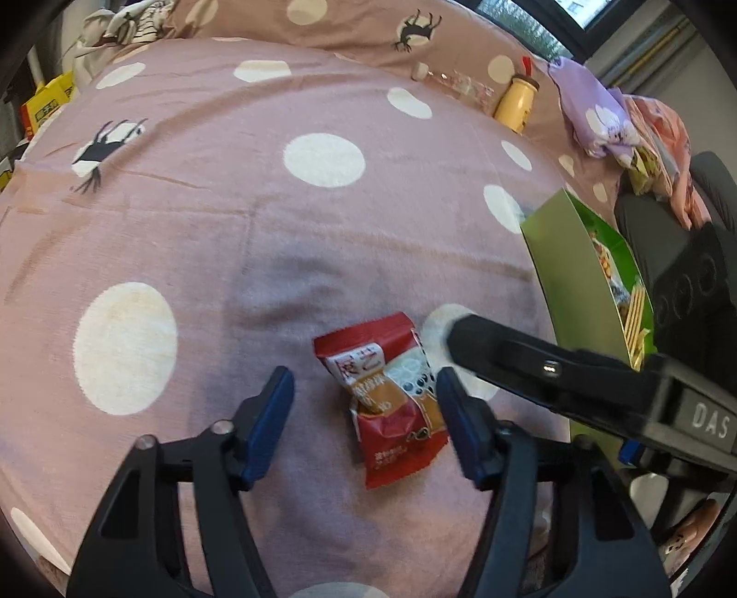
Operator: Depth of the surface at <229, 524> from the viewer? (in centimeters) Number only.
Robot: 4
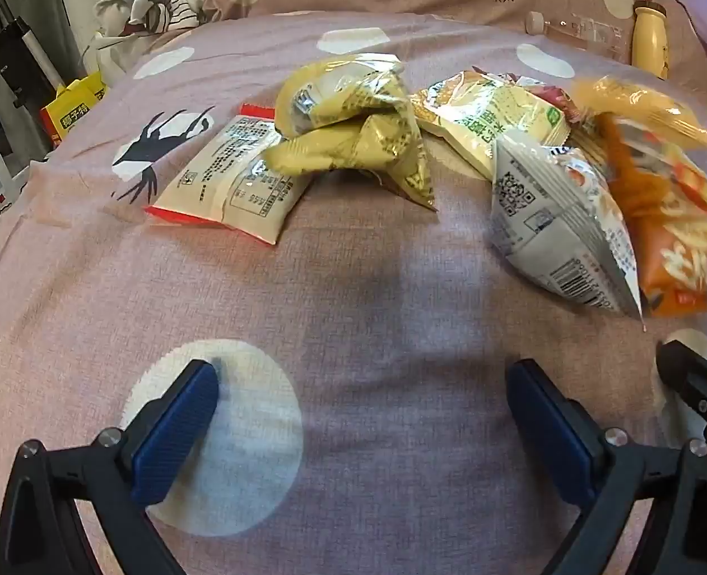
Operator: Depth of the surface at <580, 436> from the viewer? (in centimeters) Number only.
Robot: 6
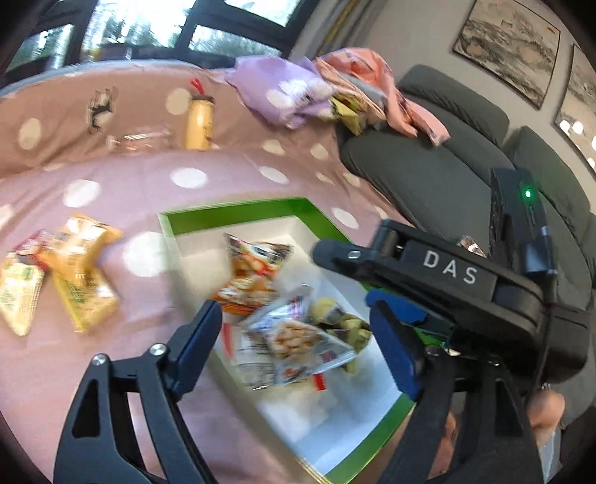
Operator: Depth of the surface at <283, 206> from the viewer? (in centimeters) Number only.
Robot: 31
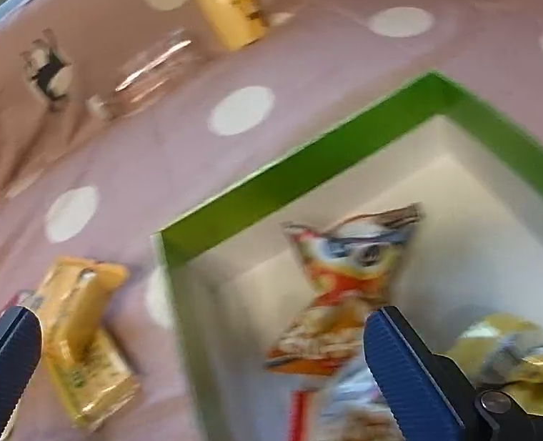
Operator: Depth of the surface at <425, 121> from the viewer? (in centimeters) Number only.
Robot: 28
